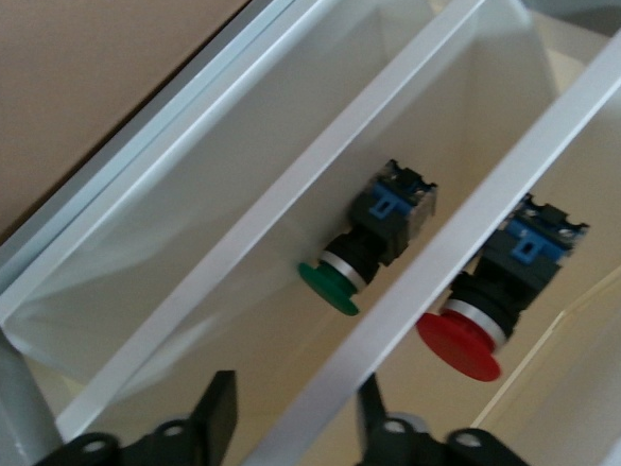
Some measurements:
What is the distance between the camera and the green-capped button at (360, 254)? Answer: 19.9 cm.
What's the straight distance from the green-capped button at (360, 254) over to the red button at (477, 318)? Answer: 6.0 cm.
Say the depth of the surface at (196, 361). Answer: 19.0 cm.
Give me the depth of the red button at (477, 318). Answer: 17.3 cm.
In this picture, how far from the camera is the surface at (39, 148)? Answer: 17.9 cm.
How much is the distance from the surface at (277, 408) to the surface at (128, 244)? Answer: 13.7 cm.
